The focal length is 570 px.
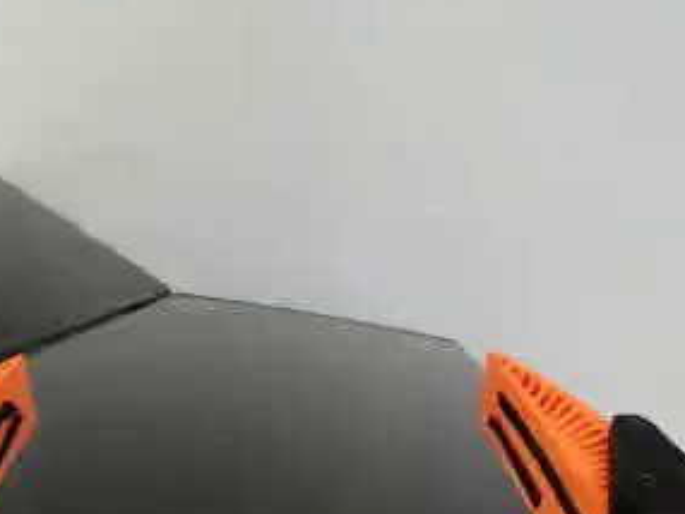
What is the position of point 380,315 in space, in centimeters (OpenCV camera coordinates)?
(5.8, 9.7, 97.5)

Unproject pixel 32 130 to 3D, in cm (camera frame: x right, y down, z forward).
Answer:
(-54.4, -22.2, 93.6)

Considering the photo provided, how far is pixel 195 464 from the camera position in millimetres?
290

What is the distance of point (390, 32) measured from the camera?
95.3 cm

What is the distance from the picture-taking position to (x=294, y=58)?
948 millimetres

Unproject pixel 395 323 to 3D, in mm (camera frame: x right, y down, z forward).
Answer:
(81, 108, 973)

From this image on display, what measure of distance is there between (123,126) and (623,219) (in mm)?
828

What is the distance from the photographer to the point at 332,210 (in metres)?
0.959

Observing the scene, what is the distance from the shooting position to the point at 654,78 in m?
0.974

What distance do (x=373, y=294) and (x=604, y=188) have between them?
39.7 cm

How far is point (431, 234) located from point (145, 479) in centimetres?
75.2

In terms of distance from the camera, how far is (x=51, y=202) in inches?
36.95

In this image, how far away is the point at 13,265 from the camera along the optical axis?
1.990ft

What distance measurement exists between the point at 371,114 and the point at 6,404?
2.813ft

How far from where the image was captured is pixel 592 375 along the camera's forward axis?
982mm

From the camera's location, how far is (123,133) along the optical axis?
942 millimetres

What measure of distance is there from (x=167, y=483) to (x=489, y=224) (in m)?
0.786

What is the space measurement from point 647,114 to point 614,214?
6.53 inches
